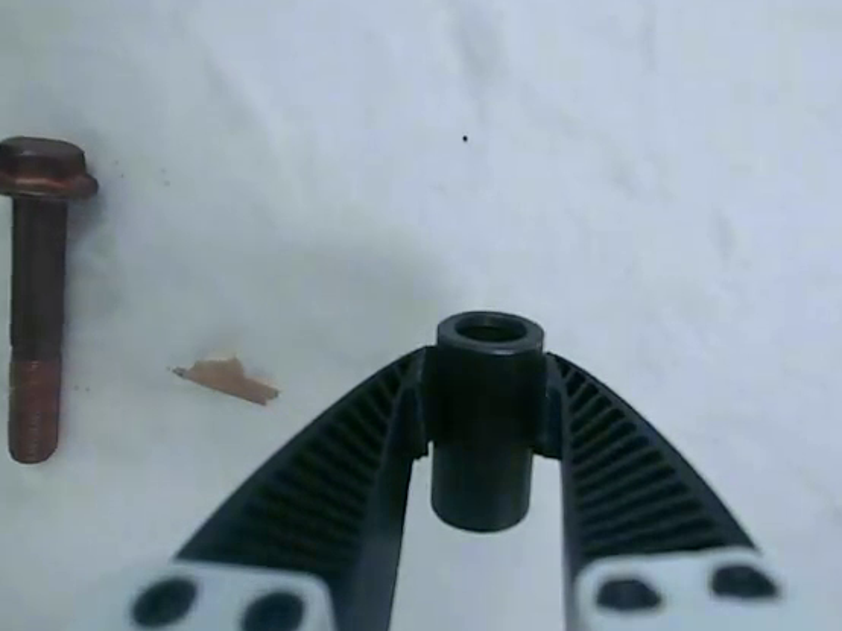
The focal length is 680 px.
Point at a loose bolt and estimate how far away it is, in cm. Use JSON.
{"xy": [35, 298], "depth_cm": 15.6}
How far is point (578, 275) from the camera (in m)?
0.167
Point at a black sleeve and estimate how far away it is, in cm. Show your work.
Location: (488, 435)
Opposite edges: (489, 312), (489, 532)
Size in pixels = 532 − 312 = 220 px
Actual size ≈ 4.1 cm
Distance from the camera = focal length × actual size / size in pixels = 680 × 4.1 / 220 = 12.7 cm
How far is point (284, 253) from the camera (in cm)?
16.3
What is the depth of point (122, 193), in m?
0.159
